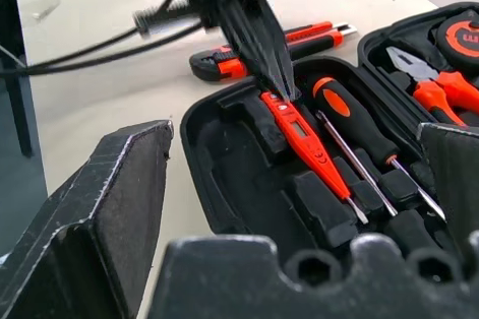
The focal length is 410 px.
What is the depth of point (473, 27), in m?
0.33
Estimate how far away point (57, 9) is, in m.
0.45
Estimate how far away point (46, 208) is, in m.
0.06
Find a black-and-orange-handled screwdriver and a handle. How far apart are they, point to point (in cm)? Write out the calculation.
Black-and-orange-handled screwdriver: pixel (300, 134), depth ≈ 27.5 cm
Handle: pixel (343, 109), depth ≈ 28.6 cm
Gap across the image ≈ 3.5 cm
Depth gap = 28.6 - 27.5 = 1.1 cm
Straight-line distance = √(gap across the image² + depth gap²) = √(3.5² + 1.1²) = 3.7 cm
